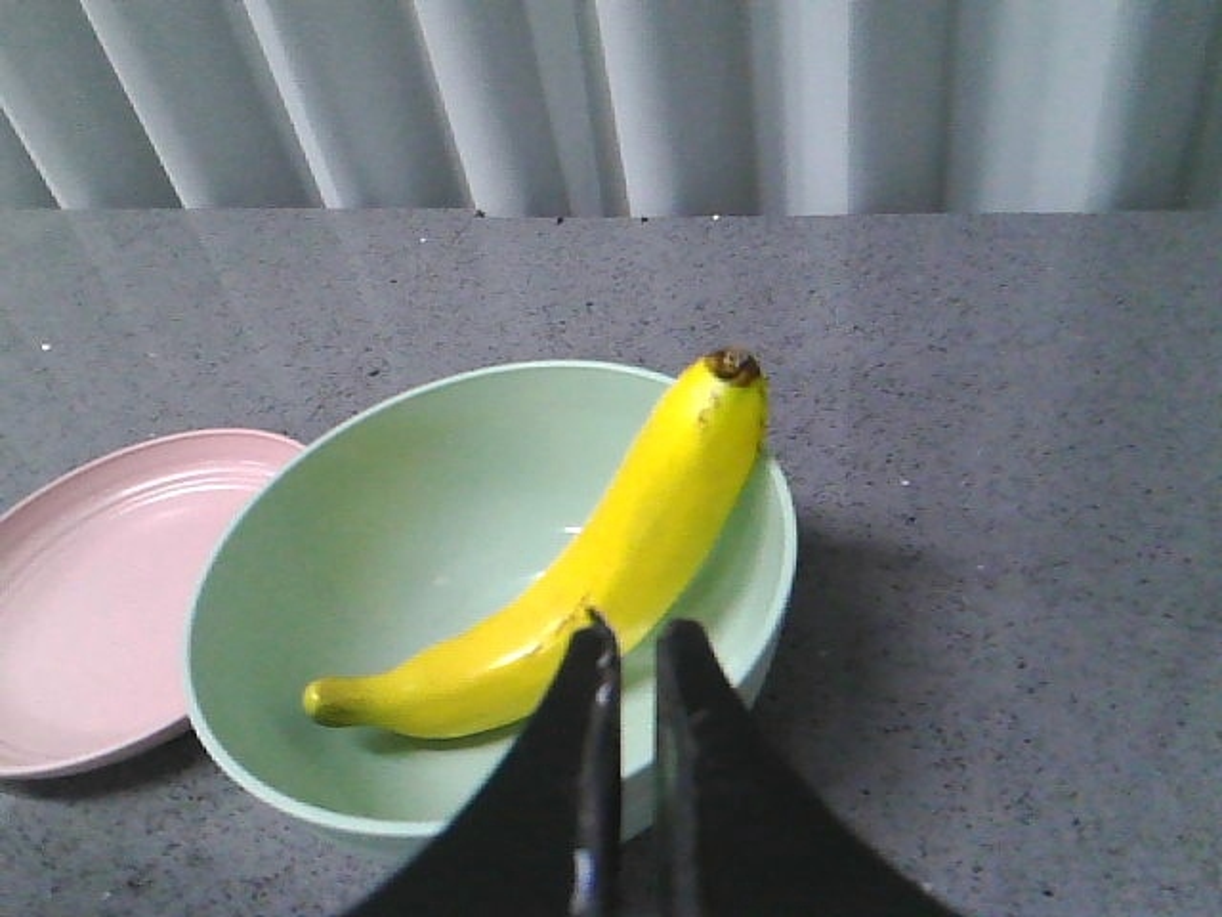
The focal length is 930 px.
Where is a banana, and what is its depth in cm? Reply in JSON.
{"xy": [655, 524], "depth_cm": 31.4}
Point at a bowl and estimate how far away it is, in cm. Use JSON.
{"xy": [422, 514], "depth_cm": 38.5}
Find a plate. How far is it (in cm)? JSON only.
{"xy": [107, 549], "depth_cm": 47.6}
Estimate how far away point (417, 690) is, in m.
0.327
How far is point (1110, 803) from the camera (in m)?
0.305
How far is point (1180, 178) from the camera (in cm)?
57.0
